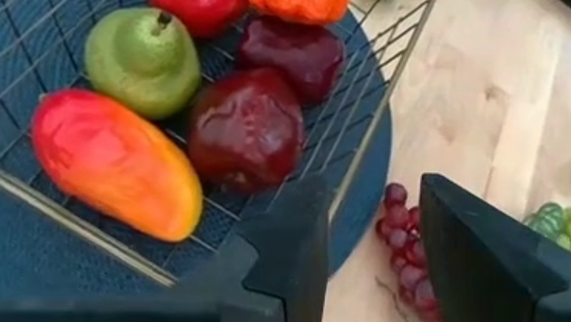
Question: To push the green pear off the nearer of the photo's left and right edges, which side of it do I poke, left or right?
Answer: Right.

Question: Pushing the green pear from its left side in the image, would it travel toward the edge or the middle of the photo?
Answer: The middle.

